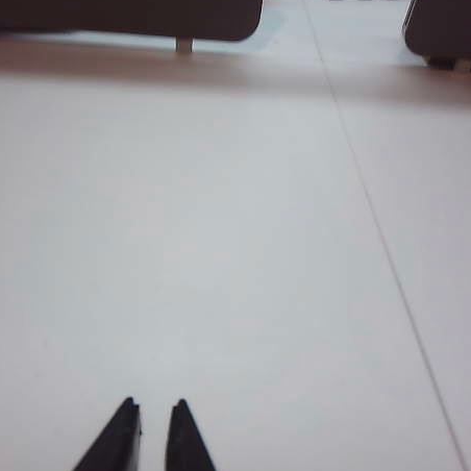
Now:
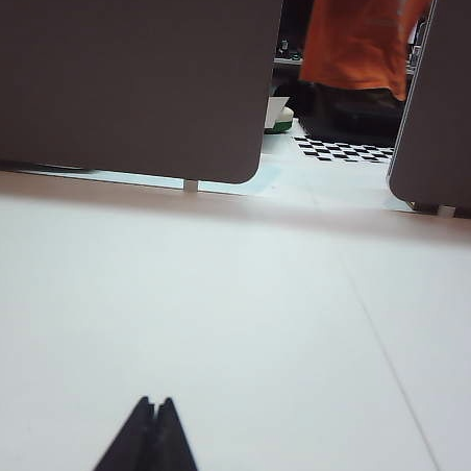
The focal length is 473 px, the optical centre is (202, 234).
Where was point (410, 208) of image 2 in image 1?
[424, 63]
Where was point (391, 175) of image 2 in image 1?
[407, 26]
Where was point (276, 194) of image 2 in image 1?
[279, 51]
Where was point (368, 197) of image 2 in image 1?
[379, 49]
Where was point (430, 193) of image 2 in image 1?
[448, 45]
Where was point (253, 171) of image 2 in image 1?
[254, 26]
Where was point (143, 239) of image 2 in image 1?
[136, 121]
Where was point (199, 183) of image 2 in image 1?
[193, 42]
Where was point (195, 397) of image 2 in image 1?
[199, 303]
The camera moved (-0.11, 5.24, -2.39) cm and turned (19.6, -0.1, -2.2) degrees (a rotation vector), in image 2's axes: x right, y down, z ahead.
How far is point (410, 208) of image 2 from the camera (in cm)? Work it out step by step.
Same point in image 1: (424, 63)
Lens distortion: small
Corrected for the turn = (424, 63) rotated by (-19.6, 0.1, 2.2) degrees = (415, 240)
Parallax in y = 240 - 208 = 32 px
Pixels from centre = 240 - 234 = 6 px
Depth = (focal length * move down - pixels from centre * move ahead) / parallax = (473 * 5.24 - 6 * (-2.39)) / 32 = (2478.52 - (-14.34)) / 32 = 2492.86 / 32 = 77.9 cm
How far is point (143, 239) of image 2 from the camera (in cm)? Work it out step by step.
Same point in image 1: (136, 121)
Lens distortion: small
Corrected for the turn = (136, 121) rotated by (-19.6, 0.1, 2.2) degrees = (140, 283)
Parallax in y = 283 - 239 = 44 px
Pixels from centre = 283 - 234 = 49 px
Depth = (focal length * move down - pixels from centre * move ahead) / parallax = (473 * 5.24 - 49 * (-2.39)) / 44 = (2478.52 - (-117.11)) / 44 = 2595.63 / 44 = 59.0 cm
